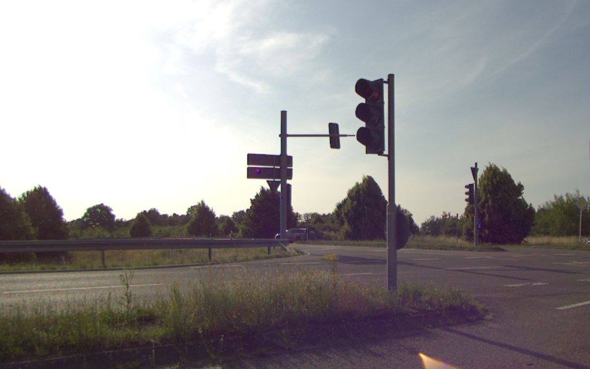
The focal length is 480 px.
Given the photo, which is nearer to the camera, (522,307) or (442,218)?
(522,307)

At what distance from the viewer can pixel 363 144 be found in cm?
777

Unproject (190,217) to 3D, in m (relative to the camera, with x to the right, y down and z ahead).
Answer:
(-16.25, 4.98, 75.96)

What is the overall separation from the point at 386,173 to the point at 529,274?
7.37m

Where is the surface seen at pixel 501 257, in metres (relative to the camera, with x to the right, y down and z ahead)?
(7.98, 2.71, 18.29)

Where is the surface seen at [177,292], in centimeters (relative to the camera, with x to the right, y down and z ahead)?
(-157, 139, 645)

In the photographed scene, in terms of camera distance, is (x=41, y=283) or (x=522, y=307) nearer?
(x=522, y=307)

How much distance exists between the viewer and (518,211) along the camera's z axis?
44846mm

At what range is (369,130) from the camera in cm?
761

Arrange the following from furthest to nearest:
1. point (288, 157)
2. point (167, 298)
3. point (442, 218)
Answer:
1. point (442, 218)
2. point (288, 157)
3. point (167, 298)

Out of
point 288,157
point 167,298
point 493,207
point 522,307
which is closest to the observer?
point 167,298

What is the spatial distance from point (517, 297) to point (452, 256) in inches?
392

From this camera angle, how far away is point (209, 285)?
6.61 metres

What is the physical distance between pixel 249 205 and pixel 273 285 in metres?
59.0

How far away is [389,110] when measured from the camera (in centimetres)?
796

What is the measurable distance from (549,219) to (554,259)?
163 ft

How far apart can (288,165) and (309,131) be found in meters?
2.15

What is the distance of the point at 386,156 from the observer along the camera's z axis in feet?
26.2

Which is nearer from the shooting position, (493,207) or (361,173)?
(493,207)

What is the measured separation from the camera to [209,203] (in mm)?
77238

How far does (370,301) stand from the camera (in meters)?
6.79

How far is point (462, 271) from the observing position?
1319 centimetres

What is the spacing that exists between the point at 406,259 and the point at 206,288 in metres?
12.3
